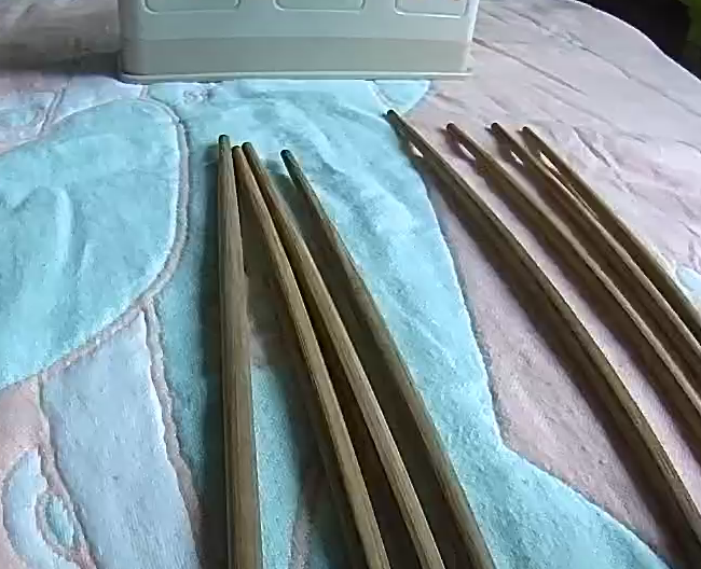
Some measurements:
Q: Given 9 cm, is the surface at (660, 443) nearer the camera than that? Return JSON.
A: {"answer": false}
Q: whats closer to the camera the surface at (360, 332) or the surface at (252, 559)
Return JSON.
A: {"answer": "surface at (252, 559)"}
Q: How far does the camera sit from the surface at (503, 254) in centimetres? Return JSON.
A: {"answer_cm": 22.9}
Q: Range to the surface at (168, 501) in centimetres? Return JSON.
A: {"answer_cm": 13.6}
